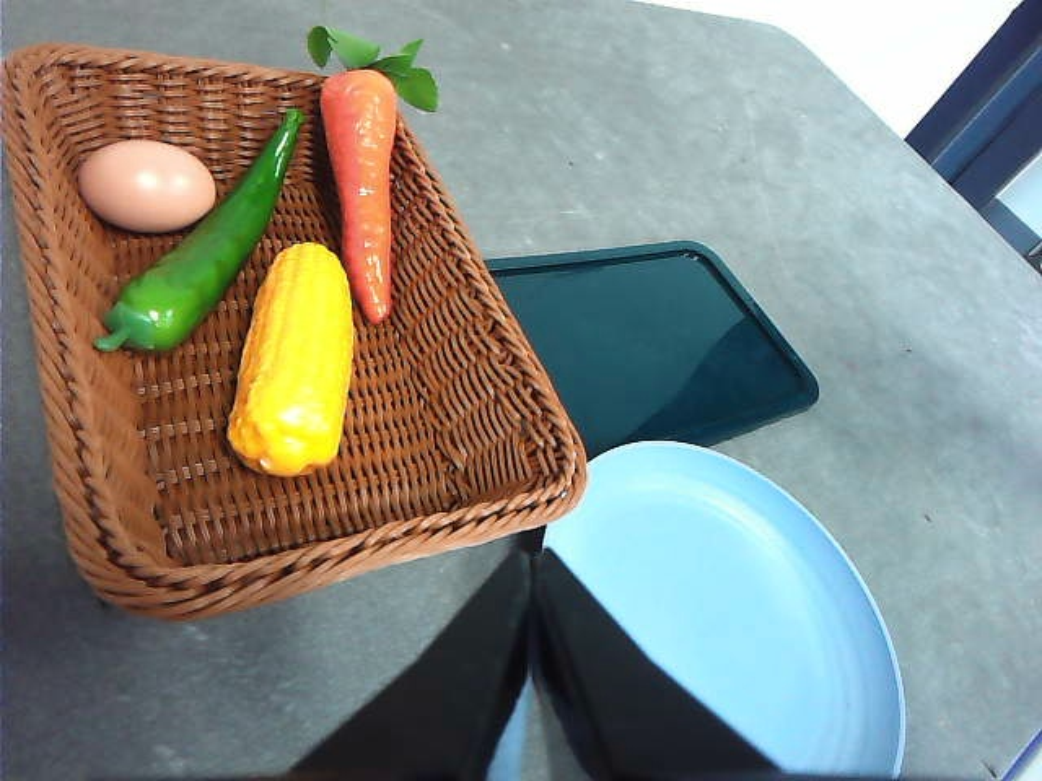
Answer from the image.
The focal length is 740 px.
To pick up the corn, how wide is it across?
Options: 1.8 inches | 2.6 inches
1.8 inches
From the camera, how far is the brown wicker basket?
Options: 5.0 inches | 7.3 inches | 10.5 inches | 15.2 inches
10.5 inches
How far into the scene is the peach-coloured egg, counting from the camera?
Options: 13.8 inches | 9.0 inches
13.8 inches
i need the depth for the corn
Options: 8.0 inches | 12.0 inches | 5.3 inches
12.0 inches
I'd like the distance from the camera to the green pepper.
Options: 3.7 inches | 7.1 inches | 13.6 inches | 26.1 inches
13.6 inches
